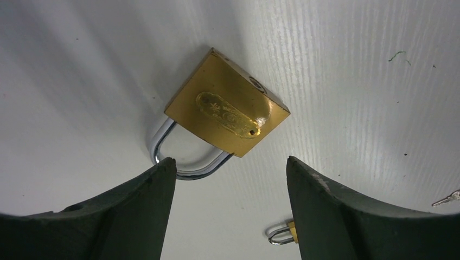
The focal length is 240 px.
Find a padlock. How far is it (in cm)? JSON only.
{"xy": [222, 105], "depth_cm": 14.1}
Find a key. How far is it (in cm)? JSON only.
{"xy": [447, 197], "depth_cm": 26.0}
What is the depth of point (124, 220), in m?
0.078
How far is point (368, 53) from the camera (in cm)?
14.8
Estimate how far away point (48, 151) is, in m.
0.169
